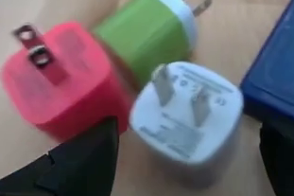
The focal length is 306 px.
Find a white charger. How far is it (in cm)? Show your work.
Position in the image: (187, 123)
Opposite edges: (163, 159), (213, 71)
Size in pixels = √((213 - 163)² + (159 - 71)²) = 101 px
True size ≈ 3.2 cm
Depth = focal length · true size / size in pixels = 306 · 3.2 / 101 = 9.7 cm
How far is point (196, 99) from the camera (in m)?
0.09
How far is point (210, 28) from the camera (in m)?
0.15
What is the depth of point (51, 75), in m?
0.10
